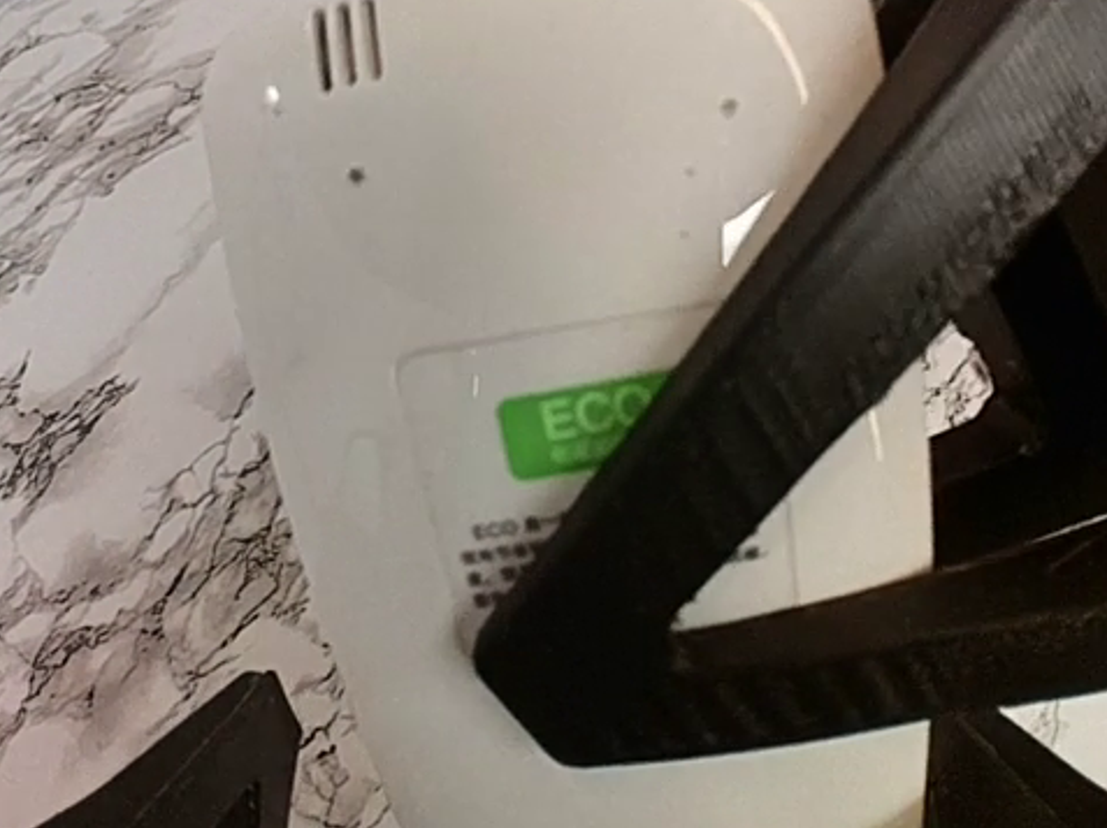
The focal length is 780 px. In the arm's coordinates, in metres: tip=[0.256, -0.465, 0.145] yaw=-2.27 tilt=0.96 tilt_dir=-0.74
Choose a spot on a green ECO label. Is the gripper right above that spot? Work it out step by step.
Green ECO label: at (555, 432)
Where the gripper would land: (591, 722)
Error right in the picture ~ -0.005 m
Error up in the picture ~ 0.020 m
Picture right, in the arm's axes = (cos(yaw), sin(yaw)) = (cos(-2.27), sin(-2.27)) = (-0.644, -0.765)
Picture up, in the arm's axes = (-sin(yaw), cos(yaw)) = (0.765, -0.644)
Move = error right * picture right + error up * picture up = -0.005 * (-0.644, -0.765) + 0.020 * (0.765, -0.644) = (0.019, -0.009) m
Target = tip + move = (0.256, -0.465) + (0.019, -0.009) = (0.275, -0.474) m
Length of the move = sqrt(0.019**2 + (-0.009)**2) = 0.021 m
Lined up (within 0.02 m)? 0.021 >= 0.02, so no
